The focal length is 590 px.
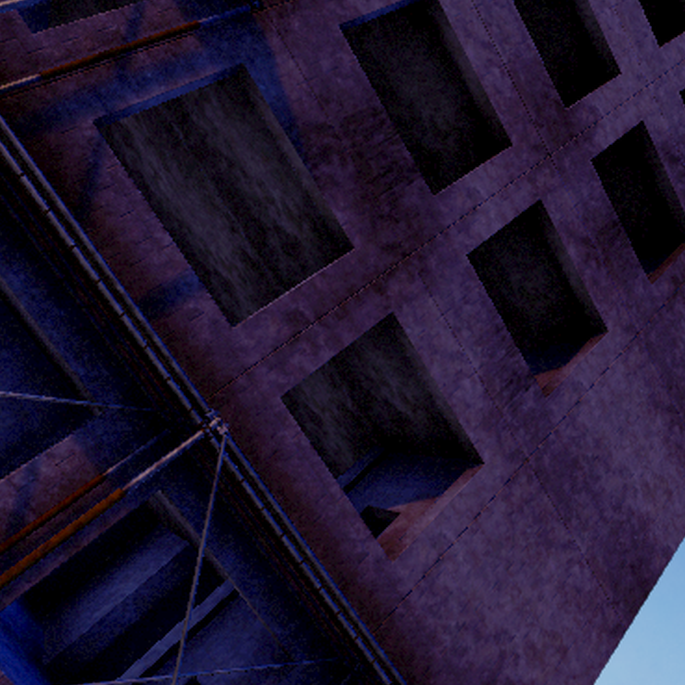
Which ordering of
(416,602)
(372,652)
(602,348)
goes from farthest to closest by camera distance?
(602,348) > (416,602) > (372,652)

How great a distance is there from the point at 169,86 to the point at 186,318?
9.72ft

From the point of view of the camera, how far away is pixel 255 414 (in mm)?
7787

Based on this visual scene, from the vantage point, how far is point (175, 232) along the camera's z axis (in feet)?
50.0

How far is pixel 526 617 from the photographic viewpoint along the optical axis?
948 cm

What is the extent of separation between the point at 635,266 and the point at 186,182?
9.60 m

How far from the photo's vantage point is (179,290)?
24.7 ft

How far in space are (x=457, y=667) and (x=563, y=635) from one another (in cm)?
228

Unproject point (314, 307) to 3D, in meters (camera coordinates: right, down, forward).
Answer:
(-0.36, -0.49, 8.34)

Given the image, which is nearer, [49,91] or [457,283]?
[49,91]

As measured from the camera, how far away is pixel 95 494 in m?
6.86

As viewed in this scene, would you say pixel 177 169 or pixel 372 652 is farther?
pixel 177 169

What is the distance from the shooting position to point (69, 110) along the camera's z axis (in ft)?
23.6

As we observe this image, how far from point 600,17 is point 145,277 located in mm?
10905

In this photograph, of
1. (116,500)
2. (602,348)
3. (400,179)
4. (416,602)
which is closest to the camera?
(116,500)

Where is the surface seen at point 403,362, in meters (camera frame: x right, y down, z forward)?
(1.12, 0.36, 10.50)

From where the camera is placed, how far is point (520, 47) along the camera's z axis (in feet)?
35.5

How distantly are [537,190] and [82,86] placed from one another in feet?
24.4

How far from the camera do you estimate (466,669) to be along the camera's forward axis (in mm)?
8845

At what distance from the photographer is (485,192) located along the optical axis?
10046 mm

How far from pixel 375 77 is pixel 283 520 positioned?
10.1 meters

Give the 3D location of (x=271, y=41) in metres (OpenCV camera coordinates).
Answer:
(-0.95, -4.22, 8.47)

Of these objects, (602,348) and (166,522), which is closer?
(602,348)
